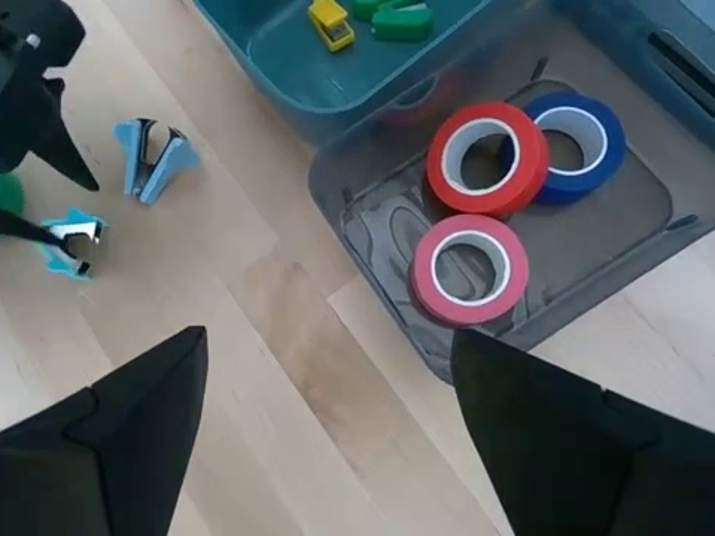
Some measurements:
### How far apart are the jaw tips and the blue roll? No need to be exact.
254 mm

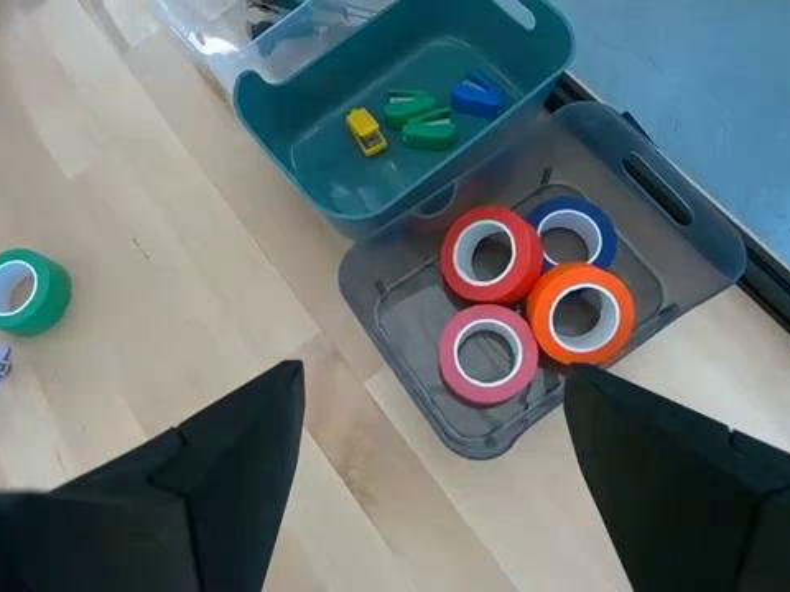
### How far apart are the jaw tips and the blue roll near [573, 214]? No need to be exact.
281 mm

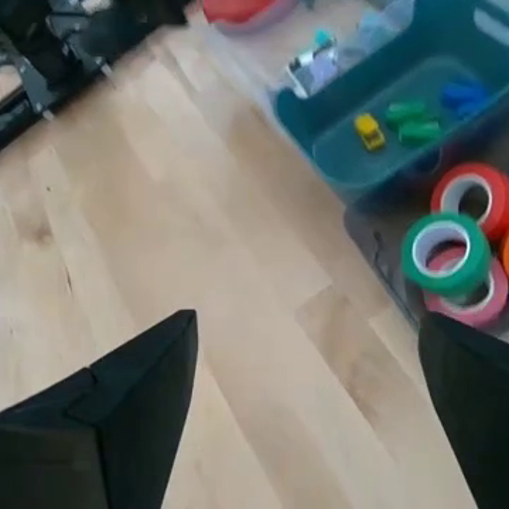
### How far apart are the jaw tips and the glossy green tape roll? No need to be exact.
270 mm

